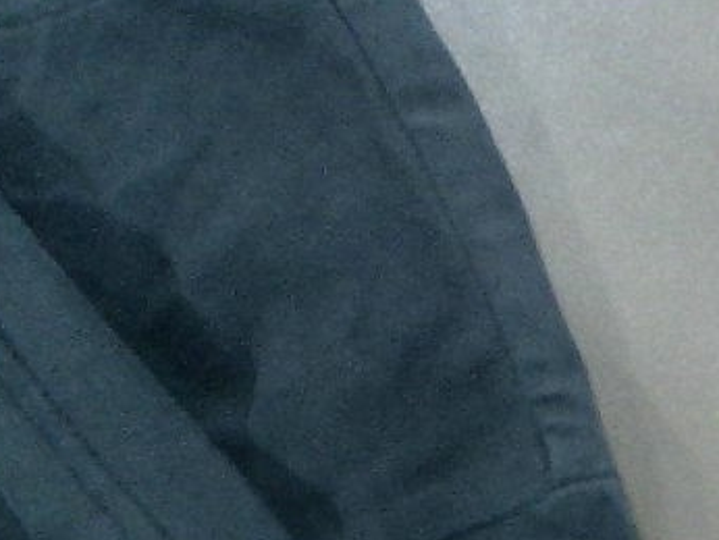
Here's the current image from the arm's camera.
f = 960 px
Give the depth of the surface at (302, 516) relative to the camera. [centimetres] Round it. Use a full sentence.
Answer: In camera coordinates, the surface at (302, 516) has a depth of 17 centimetres.
what's the real distance the surface at (345, 538) to the surface at (314, 264)
[centimetres] Round it. Use a full sentence.
Answer: A string stretched from the surface at (345, 538) to the surface at (314, 264) would measure 5 centimetres.
I want to know how far the surface at (443, 165) is from the surface at (570, 383). [centimetres] Round it. Use a full sentence.
Answer: Between the surface at (443, 165) and the surface at (570, 383), the distance is 5 centimetres.
Is the surface at (269, 119) nearer than 8 centimetres to the camera or not?
Answer: no
Is the camera more than 38 centimetres away from the surface at (314, 264)?
Answer: no
Along the viewing direction, how far away is the surface at (543, 451)? [centimetres] Round it. Use a full sentence.
Answer: Looking through the camera, the surface at (543, 451) is about 16 centimetres away.
For the log: distance between the surface at (269, 119) and the surface at (543, 451)? [centimetres] Round it. Use a full sentence.
Answer: A straight line from the surface at (269, 119) to the surface at (543, 451) would be 8 centimetres long.
